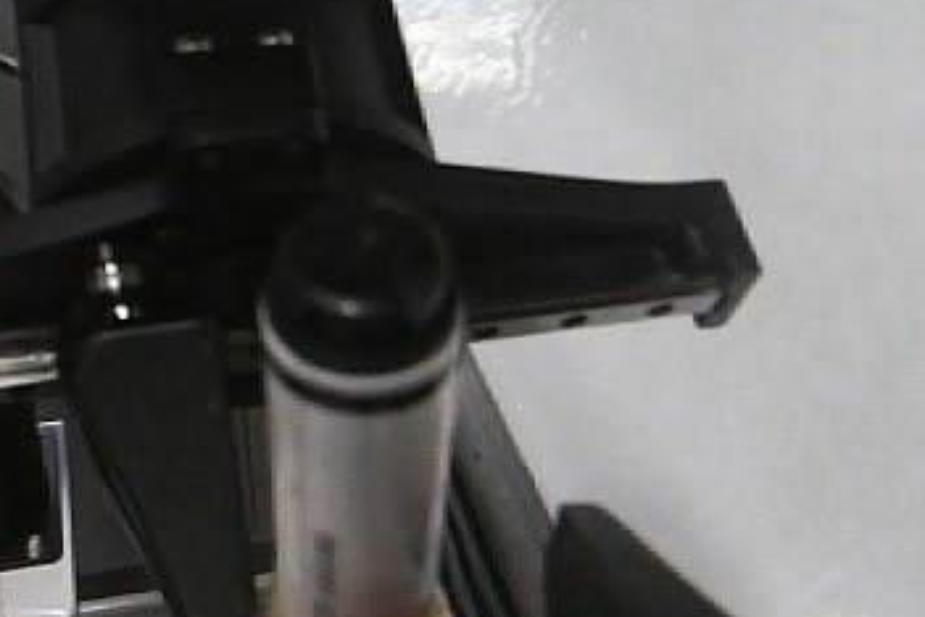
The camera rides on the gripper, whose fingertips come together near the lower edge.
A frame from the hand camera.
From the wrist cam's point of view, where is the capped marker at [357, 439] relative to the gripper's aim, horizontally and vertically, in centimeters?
0.6 centimeters to the right and 1.3 centimeters up

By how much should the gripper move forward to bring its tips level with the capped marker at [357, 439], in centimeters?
roughly 0.7 centimeters

